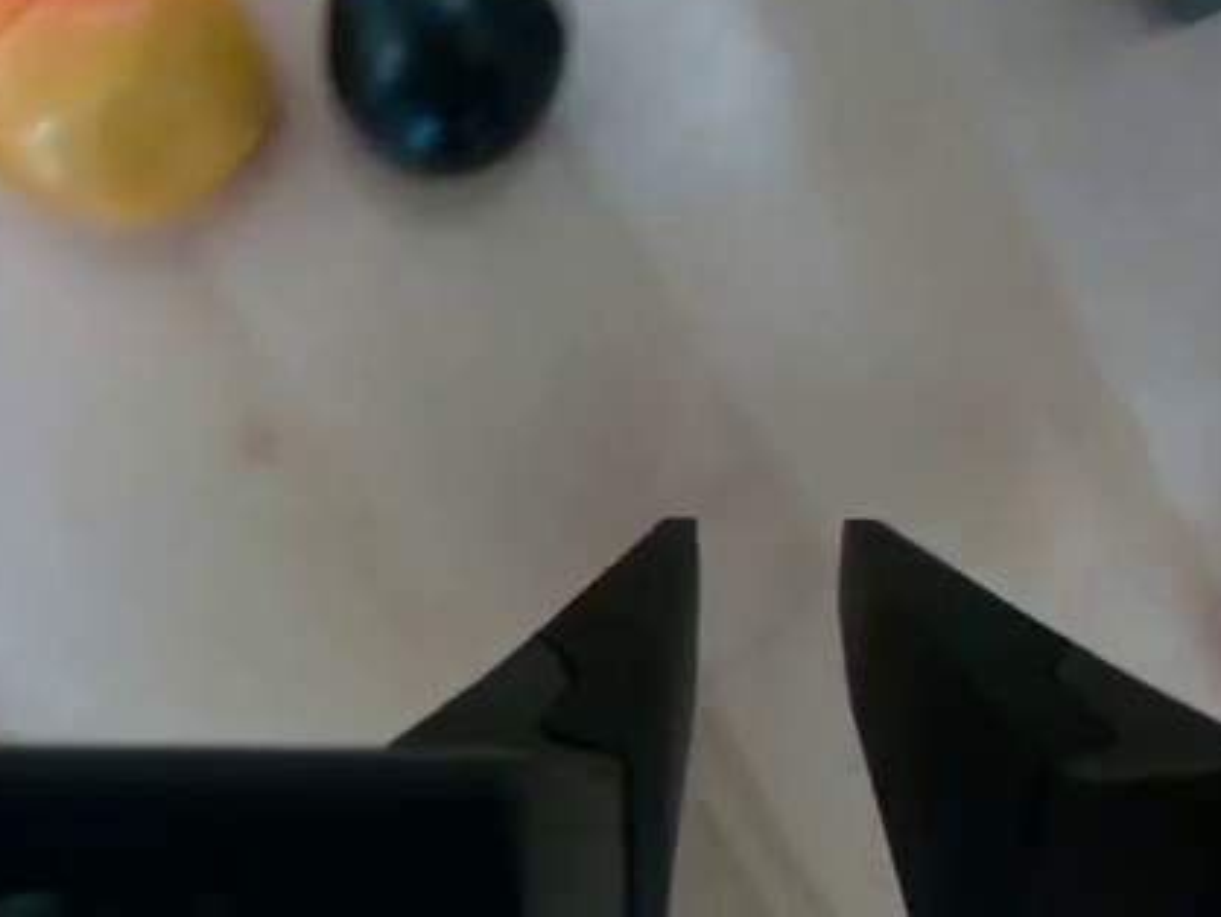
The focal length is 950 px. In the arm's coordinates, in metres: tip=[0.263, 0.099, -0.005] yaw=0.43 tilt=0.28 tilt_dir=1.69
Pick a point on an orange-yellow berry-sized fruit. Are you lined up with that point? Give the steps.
Orange-yellow berry-sized fruit: at (71, 45)
Spot straight below the gripper: (757, 533)
Offset right in the picture: about -0.068 m
Offset up in the picture: about 0.052 m
Picture right, in the arm's axes = (cos(yaw), sin(yaw)) = (cos(0.43), sin(0.43)) = (0.909, 0.417)
Picture up, in the arm's axes = (-sin(yaw), cos(yaw)) = (-0.417, 0.909)
Move = offset right * picture right + offset up * picture up = -0.068 * (0.909, 0.417) + 0.052 * (-0.417, 0.909) = (-0.083, 0.019) m
Goal = tip + move = (0.263, 0.099) + (-0.083, 0.019) = (0.180, 0.118) m
Distance to move = sqrt((-0.083)^2 + 0.019^2) = 0.085 m
Lined up (within 0.02 m)? 0.085 >= 0.02, so no
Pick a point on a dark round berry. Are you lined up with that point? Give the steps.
Dark round berry: at (442, 45)
Spot straight below the gripper: (757, 533)
Offset right in the picture: about -0.036 m
Offset up in the picture: about 0.054 m
Picture right, in the arm's axes = (cos(yaw), sin(yaw)) = (cos(0.43), sin(0.43)) = (0.909, 0.417)
Picture up, in the arm's axes = (-sin(yaw), cos(yaw)) = (-0.417, 0.909)
Move = offset right * picture right + offset up * picture up = -0.036 * (0.909, 0.417) + 0.054 * (-0.417, 0.909) = (-0.055, 0.034) m
Goal = tip + move = (0.263, 0.099) + (-0.055, 0.034) = (0.208, 0.133) m
Distance to move = sqrt((-0.055)^2 + 0.034^2) = 0.065 m
Lined up (within 0.02 m)? 0.065 >= 0.02, so no
